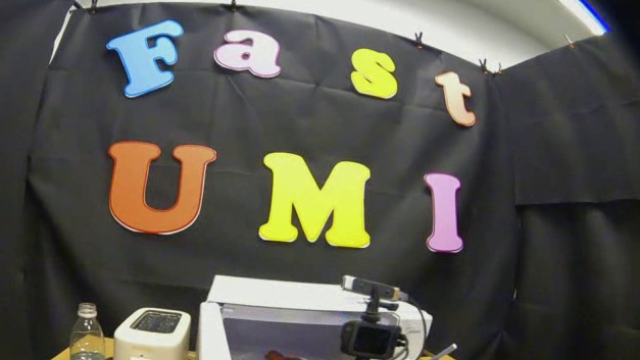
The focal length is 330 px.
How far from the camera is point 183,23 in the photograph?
98.4cm

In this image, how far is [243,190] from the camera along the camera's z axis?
908 millimetres

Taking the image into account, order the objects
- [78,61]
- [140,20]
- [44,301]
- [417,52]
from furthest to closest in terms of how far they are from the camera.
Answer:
[417,52] > [140,20] > [78,61] > [44,301]

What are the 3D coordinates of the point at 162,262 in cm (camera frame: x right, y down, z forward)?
(-41.5, 24.7, 76.7)

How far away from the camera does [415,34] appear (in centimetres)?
134.3

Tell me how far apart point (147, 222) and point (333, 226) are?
537mm

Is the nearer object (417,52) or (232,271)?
(232,271)

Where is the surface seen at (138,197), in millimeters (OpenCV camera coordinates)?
(-486, 41, 783)

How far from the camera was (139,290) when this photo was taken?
0.718 meters

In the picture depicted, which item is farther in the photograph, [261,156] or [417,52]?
[417,52]

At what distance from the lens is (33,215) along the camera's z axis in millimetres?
619

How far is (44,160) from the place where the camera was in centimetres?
64.5

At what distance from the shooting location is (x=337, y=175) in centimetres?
101.4

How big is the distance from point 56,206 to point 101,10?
2.872 feet

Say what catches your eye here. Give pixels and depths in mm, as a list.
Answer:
- cream toaster (151,356): 383 mm

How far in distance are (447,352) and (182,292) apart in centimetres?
70.8

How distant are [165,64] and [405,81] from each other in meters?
0.863

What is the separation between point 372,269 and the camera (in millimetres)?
980
